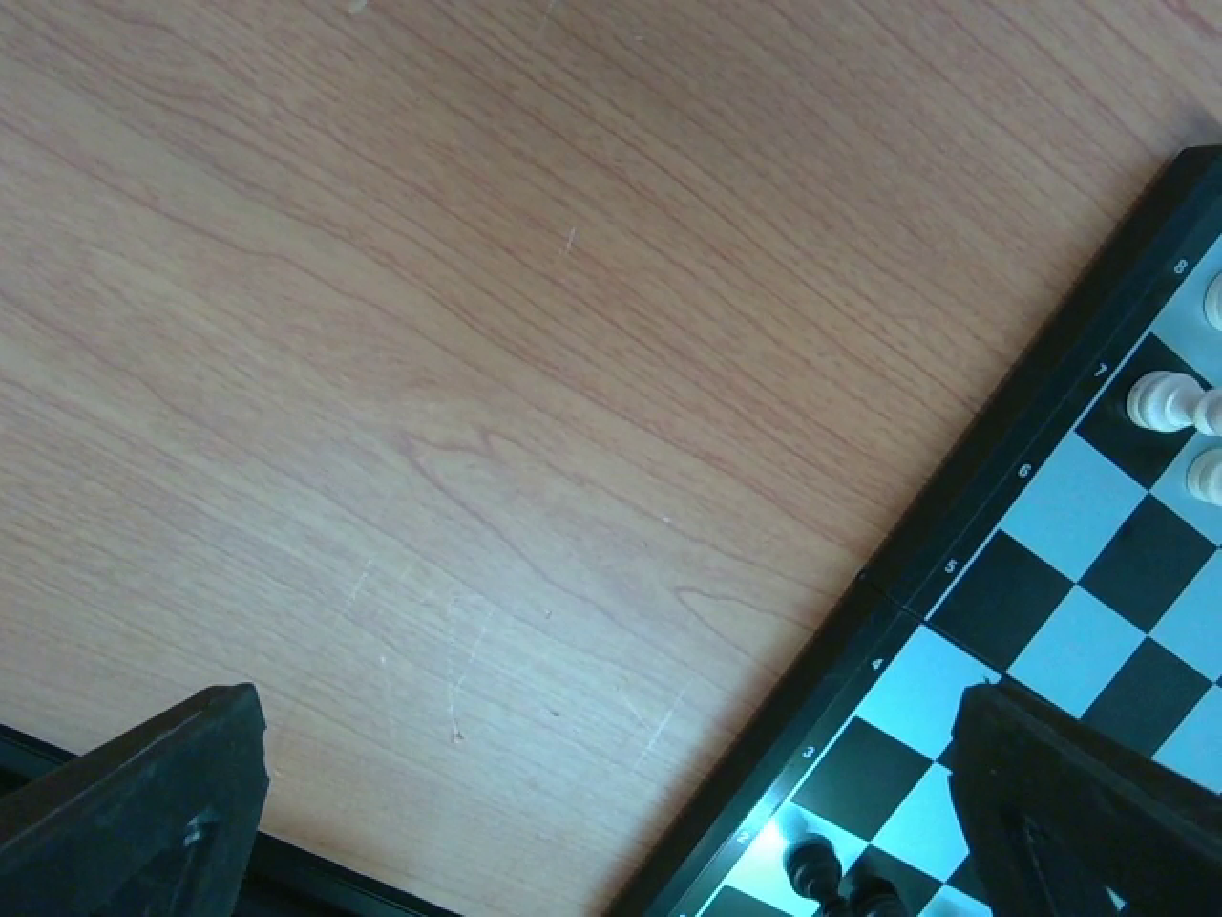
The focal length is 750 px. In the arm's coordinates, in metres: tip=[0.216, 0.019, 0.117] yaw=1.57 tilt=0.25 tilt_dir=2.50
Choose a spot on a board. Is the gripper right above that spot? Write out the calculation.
Board: pixel (1054, 562)
Going straight down, the gripper lands at: (548, 504)
Gap right in the picture ≈ 0.137 m
Gap up in the picture ≈ -0.019 m
Picture right, in the arm's axes = (cos(yaw), sin(yaw)) = (cos(1.57), sin(1.57)) = (0.001, 1.000)
Picture up, in the arm's axes = (-sin(yaw), cos(yaw)) = (-1.000, 0.001)
Move = gap right × picture right + gap up × picture up = 0.137 × (0.001, 1.000) + (-0.019) × (-1.000, 0.001) = (0.019, 0.137) m
Goal = tip + move = (0.216, 0.019) + (0.019, 0.137) = (0.235, 0.156) m
Distance to move = √(0.019² + 0.137²) = 0.138 m
Lined up (within 0.02 m)? 0.138 ≥ 0.02, so no
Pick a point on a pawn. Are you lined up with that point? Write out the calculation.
Pawn: pixel (1169, 402)
Going straight down, the gripper lands at: (548, 504)
Gap right in the picture ≈ 0.155 m
Gap up in the picture ≈ 0.027 m
Picture right, in the arm's axes = (cos(yaw), sin(yaw)) = (cos(1.57), sin(1.57)) = (0.001, 1.000)
Picture up, in the arm's axes = (-sin(yaw), cos(yaw)) = (-1.000, 0.001)
Move = gap right × picture right + gap up × picture up = 0.155 × (0.001, 1.000) + 0.027 × (-1.000, 0.001) = (-0.027, 0.155) m
Goal = tip + move = (0.216, 0.019) + (-0.027, 0.155) = (0.189, 0.174) m
Distance to move = √((-0.027)² + 0.155²) = 0.157 m
Lined up (within 0.02 m)? 0.157 ≥ 0.02, so no
